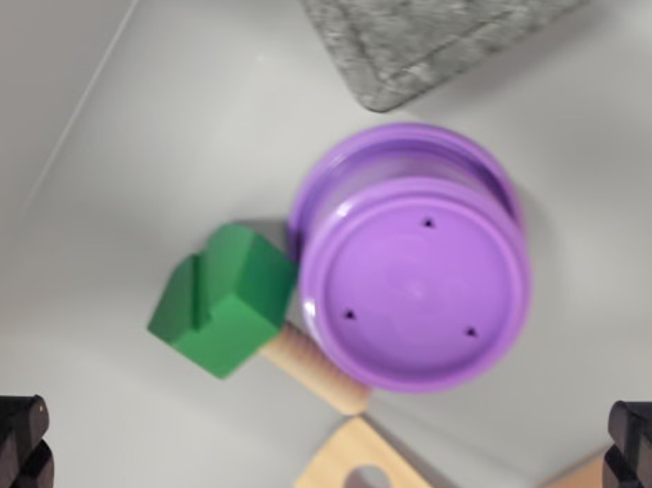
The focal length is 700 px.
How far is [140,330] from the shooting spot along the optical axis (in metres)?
0.187

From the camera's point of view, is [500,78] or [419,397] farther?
[419,397]

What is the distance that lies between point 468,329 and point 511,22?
0.209 ft

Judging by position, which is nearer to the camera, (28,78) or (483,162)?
(28,78)

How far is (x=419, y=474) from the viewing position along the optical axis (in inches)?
7.85

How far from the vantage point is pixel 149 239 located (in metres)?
0.178

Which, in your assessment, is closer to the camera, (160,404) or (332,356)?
(332,356)

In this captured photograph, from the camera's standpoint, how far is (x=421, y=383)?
0.497 feet

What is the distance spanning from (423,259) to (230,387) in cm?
7.5

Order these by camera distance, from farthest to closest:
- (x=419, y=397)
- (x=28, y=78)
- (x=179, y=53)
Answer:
(x=419, y=397) > (x=179, y=53) > (x=28, y=78)

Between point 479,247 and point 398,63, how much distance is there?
0.134 ft

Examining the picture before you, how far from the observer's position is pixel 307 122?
16.8 cm

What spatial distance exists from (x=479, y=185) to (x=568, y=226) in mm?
36

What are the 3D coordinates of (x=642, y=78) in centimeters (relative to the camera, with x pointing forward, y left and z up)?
(16.4, -7.5, 3.9)

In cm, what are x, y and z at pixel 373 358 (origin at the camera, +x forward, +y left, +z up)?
(15.1, -1.0, -2.5)

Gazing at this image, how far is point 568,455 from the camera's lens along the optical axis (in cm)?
19.7

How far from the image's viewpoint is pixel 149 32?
0.162m

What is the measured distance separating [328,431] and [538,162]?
9.2 centimetres

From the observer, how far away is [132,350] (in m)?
0.189

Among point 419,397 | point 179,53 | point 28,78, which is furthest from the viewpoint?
point 419,397

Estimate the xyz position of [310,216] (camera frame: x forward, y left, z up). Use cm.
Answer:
(16.4, 0.4, 0.6)

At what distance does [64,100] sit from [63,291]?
0.051 metres

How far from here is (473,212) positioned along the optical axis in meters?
0.139
